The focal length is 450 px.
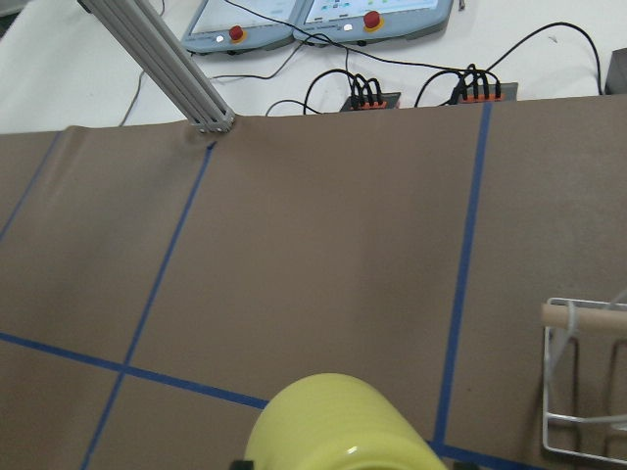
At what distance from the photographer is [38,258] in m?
0.74

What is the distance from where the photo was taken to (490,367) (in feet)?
1.39

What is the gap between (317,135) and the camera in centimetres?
63.9

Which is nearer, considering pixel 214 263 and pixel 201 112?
pixel 214 263

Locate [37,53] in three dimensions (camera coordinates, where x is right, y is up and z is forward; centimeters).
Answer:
(-83.5, 54.4, 136.0)

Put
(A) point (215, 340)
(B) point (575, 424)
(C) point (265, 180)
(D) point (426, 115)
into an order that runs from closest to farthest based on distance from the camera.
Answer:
1. (B) point (575, 424)
2. (A) point (215, 340)
3. (D) point (426, 115)
4. (C) point (265, 180)

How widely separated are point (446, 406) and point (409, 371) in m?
0.05

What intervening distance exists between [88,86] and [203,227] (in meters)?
0.76

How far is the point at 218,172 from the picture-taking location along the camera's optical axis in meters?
0.68

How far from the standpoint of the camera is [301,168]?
62.1 centimetres

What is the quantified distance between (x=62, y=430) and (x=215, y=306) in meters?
0.25

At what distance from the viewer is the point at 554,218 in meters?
0.47

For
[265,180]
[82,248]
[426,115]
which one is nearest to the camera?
[426,115]

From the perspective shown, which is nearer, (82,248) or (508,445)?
(508,445)

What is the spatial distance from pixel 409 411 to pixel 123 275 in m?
0.44

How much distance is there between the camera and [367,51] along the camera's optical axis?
828 millimetres

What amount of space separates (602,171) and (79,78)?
121.6cm

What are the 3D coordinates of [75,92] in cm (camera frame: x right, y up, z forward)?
(-61.5, 36.4, 116.6)

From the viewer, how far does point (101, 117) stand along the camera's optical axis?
106.5cm

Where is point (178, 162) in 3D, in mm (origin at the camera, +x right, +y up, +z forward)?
(-216, 114, 722)

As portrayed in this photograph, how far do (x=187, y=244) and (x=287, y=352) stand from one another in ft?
0.75

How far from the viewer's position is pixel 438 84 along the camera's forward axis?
2.398 feet

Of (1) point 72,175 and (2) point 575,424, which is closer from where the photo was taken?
(2) point 575,424
